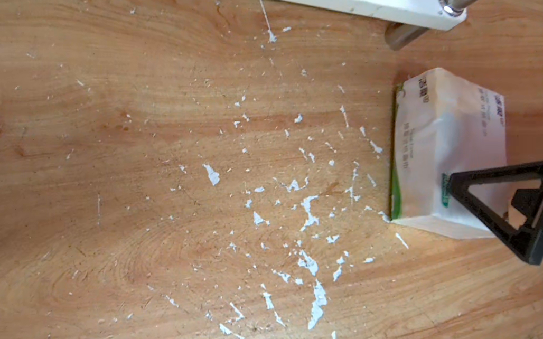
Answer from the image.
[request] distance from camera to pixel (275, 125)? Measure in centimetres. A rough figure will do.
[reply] 33 centimetres
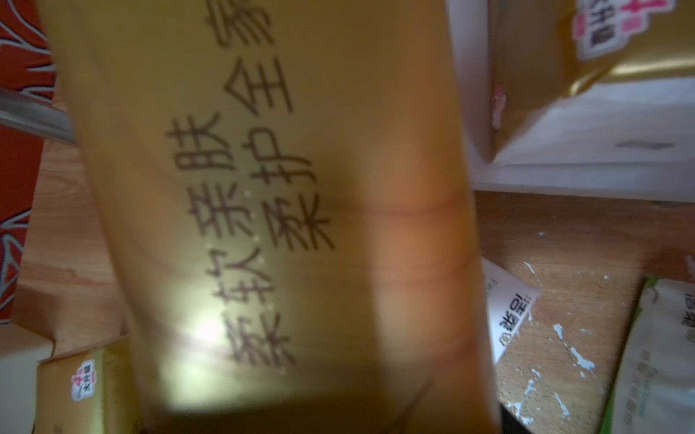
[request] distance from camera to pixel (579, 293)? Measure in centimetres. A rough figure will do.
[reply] 18 centimetres
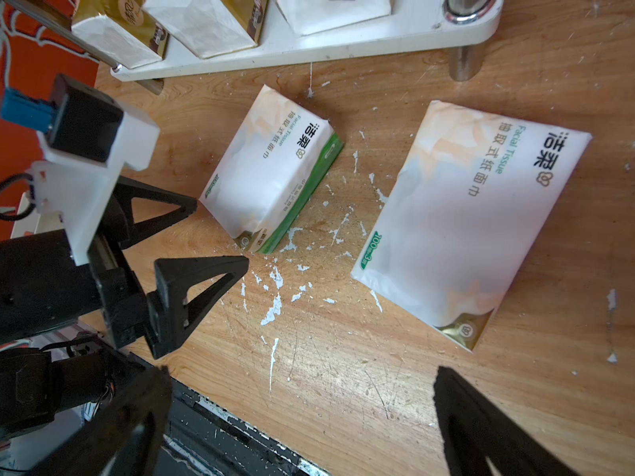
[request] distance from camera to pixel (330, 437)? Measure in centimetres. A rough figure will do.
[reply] 24 centimetres
